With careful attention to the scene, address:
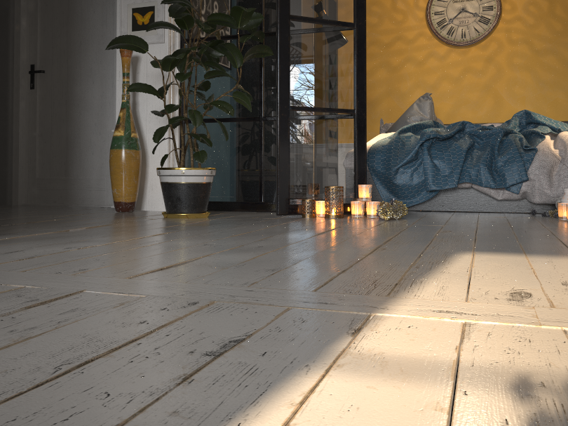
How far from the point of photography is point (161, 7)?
13.8 feet

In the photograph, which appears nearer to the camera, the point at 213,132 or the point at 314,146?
the point at 314,146

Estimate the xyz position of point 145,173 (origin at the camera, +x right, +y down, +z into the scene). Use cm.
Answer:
(-98, -28, 434)

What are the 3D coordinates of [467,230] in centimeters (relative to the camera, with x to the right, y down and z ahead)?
(84, 8, 291)

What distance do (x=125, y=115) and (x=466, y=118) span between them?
3.71 metres

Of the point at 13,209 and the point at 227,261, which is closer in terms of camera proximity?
the point at 227,261

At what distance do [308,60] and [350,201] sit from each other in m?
0.92

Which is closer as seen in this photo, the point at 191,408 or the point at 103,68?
the point at 191,408

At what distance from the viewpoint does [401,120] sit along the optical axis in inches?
222

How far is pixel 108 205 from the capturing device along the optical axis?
15.9 feet

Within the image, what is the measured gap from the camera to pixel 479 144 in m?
4.40

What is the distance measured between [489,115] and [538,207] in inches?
91.5

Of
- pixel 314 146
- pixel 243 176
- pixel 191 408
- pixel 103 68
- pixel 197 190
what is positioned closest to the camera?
pixel 191 408

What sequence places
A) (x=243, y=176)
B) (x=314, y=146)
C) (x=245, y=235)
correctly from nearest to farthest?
(x=245, y=235)
(x=314, y=146)
(x=243, y=176)

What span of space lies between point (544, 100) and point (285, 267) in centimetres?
523

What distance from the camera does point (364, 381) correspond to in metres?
0.79

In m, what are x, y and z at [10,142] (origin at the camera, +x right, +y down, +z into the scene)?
(-2.26, -0.58, 5.00)

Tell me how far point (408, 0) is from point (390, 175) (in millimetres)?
2952

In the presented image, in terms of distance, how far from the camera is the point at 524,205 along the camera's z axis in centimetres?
421

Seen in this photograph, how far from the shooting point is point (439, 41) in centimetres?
637

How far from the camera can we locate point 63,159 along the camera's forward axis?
4978 millimetres

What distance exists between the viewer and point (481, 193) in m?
4.29

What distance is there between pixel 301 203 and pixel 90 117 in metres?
2.16
